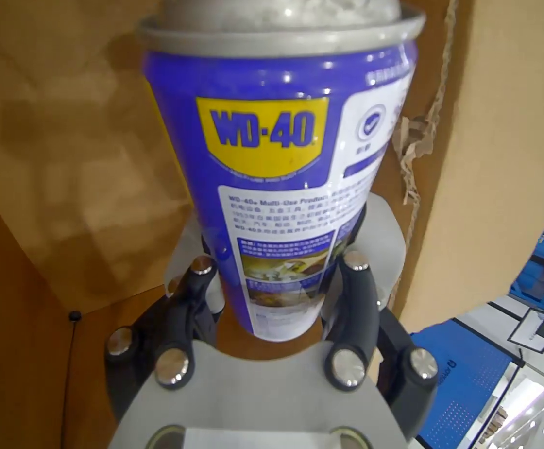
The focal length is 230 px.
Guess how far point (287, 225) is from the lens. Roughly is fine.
0.07 meters.

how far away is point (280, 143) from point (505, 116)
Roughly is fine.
0.14 meters.

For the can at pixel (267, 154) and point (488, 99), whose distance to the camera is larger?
Point (488, 99).

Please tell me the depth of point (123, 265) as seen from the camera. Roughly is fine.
0.22 meters.

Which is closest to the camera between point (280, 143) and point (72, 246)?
Point (280, 143).

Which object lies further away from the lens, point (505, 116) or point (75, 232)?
Point (75, 232).

